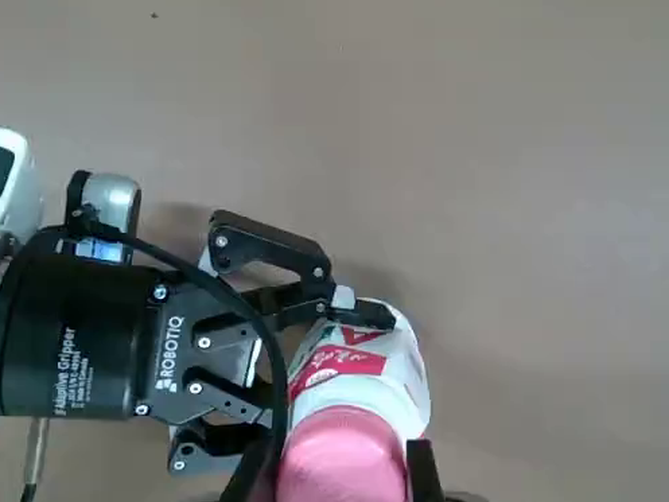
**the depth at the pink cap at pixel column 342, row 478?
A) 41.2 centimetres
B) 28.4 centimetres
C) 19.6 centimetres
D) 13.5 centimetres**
D)

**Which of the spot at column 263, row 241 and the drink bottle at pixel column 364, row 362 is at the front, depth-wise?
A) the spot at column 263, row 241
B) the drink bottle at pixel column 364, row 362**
B)

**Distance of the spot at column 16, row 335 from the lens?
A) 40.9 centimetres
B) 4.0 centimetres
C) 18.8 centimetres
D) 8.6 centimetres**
C)

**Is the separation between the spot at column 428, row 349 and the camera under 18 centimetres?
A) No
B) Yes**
A)

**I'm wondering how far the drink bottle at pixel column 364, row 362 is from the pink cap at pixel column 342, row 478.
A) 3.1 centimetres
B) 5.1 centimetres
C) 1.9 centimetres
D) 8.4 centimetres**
B)

